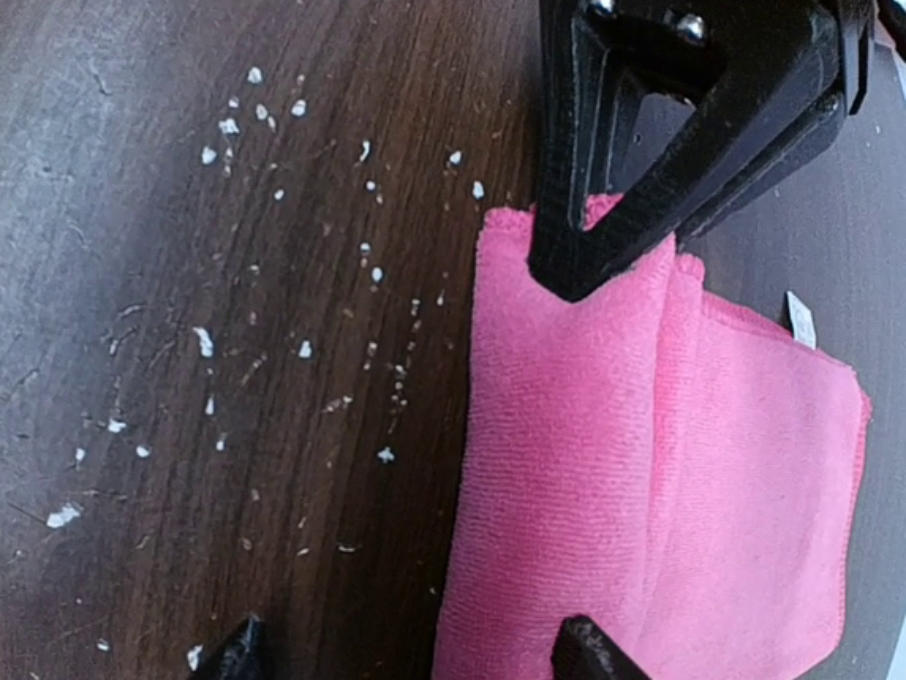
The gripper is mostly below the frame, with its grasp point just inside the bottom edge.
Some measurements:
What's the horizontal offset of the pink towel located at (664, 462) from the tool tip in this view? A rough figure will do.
Should be 6cm to the right.
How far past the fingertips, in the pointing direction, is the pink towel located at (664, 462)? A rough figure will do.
4cm forward.
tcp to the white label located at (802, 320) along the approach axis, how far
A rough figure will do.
Around 13cm forward.
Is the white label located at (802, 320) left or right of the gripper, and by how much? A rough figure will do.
It's 18cm to the right.
